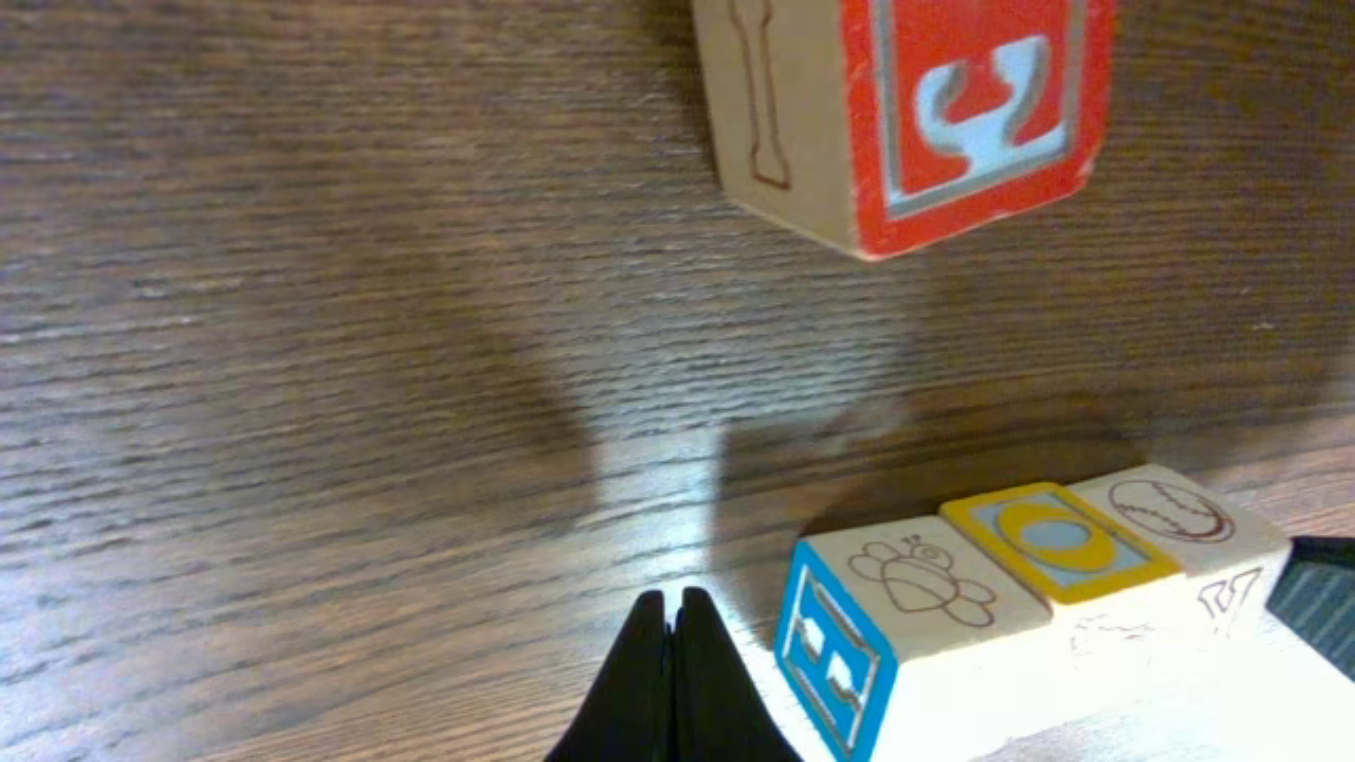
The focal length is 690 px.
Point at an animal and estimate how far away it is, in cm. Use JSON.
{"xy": [911, 570], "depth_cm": 11.6}
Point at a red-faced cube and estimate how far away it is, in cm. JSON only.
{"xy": [911, 109], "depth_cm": 6.1}
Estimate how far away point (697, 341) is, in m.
0.100
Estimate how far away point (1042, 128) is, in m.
0.068
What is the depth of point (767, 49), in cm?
6.8
